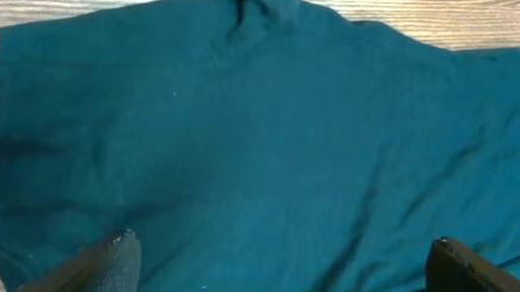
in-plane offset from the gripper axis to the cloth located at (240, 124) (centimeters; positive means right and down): (-3.1, 5.5)
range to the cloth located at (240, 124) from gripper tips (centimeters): 18.0
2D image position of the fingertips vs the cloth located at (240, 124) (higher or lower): lower
